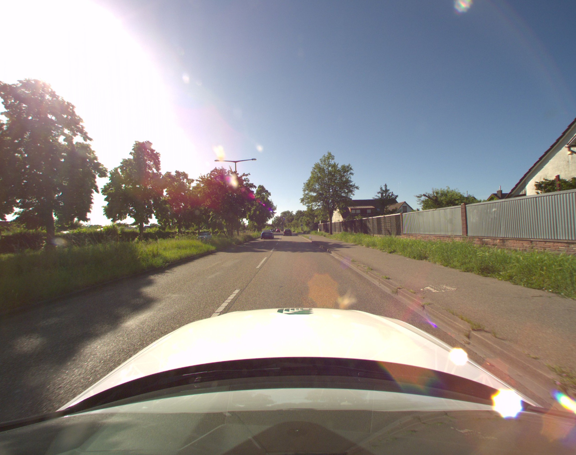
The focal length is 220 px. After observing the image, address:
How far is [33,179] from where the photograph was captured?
60.2ft

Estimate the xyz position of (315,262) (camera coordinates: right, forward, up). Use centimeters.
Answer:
(107, 961, -159)

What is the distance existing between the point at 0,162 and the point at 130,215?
11754 mm

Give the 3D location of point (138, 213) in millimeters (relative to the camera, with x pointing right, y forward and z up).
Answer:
(-20482, 28715, 1655)

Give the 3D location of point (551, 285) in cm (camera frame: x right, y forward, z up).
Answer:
(497, 413, -111)

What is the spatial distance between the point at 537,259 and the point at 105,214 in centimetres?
3666

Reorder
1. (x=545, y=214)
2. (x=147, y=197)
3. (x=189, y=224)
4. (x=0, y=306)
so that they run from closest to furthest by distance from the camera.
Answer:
(x=0, y=306)
(x=545, y=214)
(x=147, y=197)
(x=189, y=224)

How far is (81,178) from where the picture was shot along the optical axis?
2002 cm

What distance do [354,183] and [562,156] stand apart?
75.5ft

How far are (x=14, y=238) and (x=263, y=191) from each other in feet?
149

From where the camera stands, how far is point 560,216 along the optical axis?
7.09m

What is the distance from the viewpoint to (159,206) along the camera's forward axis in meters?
32.3

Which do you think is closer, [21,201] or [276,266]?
[276,266]

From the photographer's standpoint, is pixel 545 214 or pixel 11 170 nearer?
pixel 545 214

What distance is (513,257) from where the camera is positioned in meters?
5.12

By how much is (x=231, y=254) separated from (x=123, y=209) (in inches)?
910

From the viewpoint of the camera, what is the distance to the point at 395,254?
9665 millimetres

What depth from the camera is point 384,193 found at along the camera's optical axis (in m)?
25.4

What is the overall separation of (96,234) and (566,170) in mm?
43200

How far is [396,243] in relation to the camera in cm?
1028

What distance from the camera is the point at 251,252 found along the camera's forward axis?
46.3 ft

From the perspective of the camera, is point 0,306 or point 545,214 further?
point 545,214

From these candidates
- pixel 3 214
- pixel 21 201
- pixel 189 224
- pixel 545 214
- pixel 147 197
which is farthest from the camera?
pixel 189 224
